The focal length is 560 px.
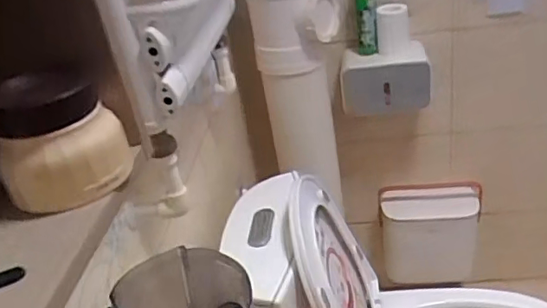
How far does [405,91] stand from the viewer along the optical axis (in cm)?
143.8

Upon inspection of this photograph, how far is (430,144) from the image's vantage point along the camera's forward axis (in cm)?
155.0

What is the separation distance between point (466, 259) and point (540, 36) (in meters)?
0.693

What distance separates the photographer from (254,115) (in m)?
1.341

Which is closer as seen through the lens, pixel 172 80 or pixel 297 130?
pixel 172 80

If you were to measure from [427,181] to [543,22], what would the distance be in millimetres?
510

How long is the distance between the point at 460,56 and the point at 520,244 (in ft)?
2.141

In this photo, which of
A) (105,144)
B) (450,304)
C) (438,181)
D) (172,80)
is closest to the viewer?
(105,144)

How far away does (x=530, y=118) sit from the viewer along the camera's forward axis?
153.1 centimetres

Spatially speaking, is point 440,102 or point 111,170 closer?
point 111,170

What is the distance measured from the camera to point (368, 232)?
172.4 cm

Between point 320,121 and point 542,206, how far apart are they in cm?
74.9

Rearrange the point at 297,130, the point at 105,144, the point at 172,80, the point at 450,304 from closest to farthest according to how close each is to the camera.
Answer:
the point at 105,144, the point at 172,80, the point at 450,304, the point at 297,130

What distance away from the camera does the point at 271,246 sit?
3.253 feet

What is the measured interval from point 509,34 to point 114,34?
1107mm

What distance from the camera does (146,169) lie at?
0.725 metres

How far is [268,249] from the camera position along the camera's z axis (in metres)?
0.991

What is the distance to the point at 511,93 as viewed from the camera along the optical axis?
1.498m

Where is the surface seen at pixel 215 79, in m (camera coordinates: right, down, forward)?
(-0.110, -0.144, 1.098)

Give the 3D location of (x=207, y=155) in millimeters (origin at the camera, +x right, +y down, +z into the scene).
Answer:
(-150, 3, 1296)

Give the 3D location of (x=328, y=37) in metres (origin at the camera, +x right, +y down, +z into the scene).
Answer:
(0.131, -0.276, 1.343)

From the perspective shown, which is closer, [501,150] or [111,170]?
[111,170]

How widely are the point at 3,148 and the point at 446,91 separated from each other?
1272 millimetres
